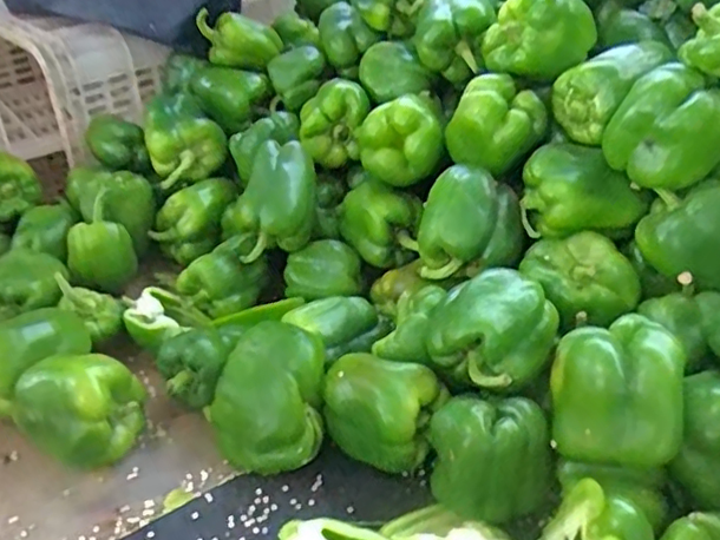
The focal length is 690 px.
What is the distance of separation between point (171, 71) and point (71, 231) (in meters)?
0.294

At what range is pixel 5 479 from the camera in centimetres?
60.1

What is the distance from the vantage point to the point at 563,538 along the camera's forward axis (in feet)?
1.579

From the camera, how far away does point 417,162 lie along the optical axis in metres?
0.726

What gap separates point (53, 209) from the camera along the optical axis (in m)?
0.859

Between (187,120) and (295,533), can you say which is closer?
(295,533)

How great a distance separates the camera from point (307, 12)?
1035 mm

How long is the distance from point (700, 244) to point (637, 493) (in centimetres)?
21.6

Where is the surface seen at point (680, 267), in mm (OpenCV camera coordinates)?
(271, -2, 588)

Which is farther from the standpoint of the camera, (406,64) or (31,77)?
(31,77)

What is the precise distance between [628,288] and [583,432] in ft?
0.528

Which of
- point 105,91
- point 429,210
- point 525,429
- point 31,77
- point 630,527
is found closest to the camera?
point 630,527

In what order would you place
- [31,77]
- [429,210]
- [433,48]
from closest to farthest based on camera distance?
[429,210], [433,48], [31,77]

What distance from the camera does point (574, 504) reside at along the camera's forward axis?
475 mm

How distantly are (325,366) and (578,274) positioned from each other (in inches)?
9.32

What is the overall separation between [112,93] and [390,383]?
63.4 cm

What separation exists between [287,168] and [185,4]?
492 mm

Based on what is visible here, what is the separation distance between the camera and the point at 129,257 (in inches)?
32.87

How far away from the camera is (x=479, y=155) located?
2.212 feet

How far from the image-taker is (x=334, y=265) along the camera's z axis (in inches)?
29.42

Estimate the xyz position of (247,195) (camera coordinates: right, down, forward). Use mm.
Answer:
(-120, -80, 737)

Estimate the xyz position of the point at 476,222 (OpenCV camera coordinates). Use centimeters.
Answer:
(10.7, -4.4, 63.8)

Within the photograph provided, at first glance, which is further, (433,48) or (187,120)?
(187,120)
